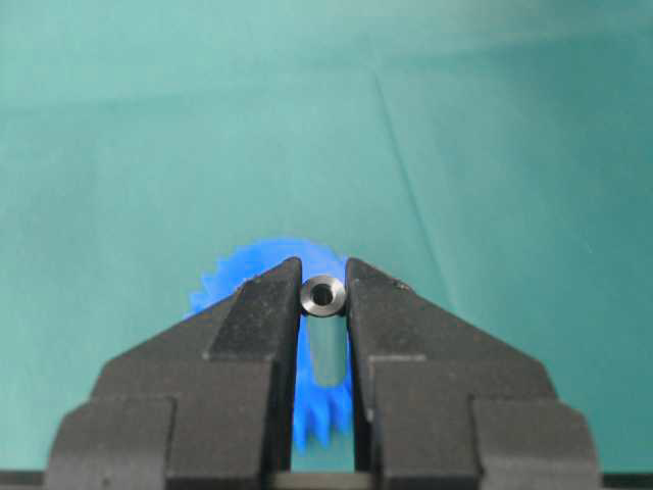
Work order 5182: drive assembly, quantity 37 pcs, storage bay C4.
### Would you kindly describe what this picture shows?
Dark gripper fingers hold a small silver-grey cylindrical piece with a hole in its end, above a blue toothed gear-like object on a green surface.

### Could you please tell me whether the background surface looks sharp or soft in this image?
The background surface looks somewhat soft and blurry.

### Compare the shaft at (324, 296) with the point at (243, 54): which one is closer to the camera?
The shaft at (324, 296)

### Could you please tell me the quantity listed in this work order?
The listed quantity is 37 pcs.

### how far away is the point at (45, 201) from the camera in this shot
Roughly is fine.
0.33 m

